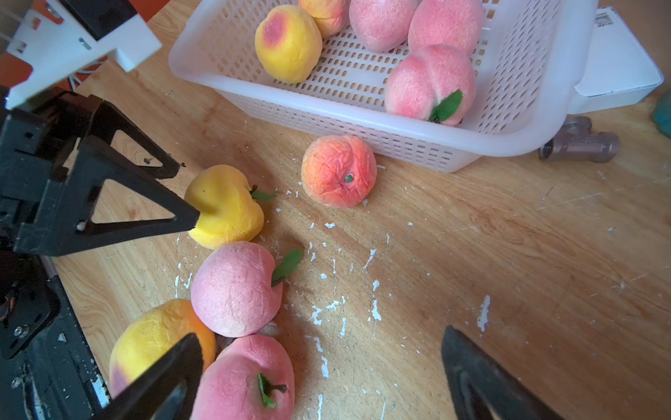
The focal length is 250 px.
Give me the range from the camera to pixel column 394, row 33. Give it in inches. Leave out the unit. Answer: 11.4
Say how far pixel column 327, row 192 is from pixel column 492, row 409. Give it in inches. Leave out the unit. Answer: 6.9
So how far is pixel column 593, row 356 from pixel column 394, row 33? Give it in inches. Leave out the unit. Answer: 13.0
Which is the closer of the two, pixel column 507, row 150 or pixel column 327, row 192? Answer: pixel column 507, row 150
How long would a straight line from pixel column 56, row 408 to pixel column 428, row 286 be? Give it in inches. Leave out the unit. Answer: 15.8
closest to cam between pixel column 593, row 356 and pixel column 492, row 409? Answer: pixel column 492, row 409
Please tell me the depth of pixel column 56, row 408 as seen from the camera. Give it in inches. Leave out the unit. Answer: 10.0
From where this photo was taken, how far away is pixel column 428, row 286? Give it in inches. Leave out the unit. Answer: 9.2
